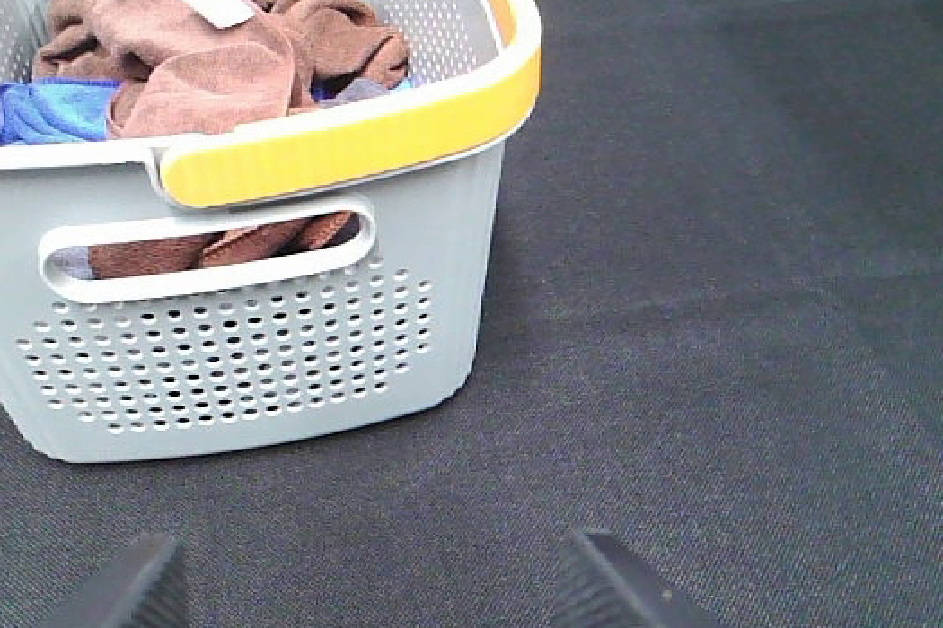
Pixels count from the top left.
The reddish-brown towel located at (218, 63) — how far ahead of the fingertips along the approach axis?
roughly 40cm
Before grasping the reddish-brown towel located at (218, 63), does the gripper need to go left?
yes
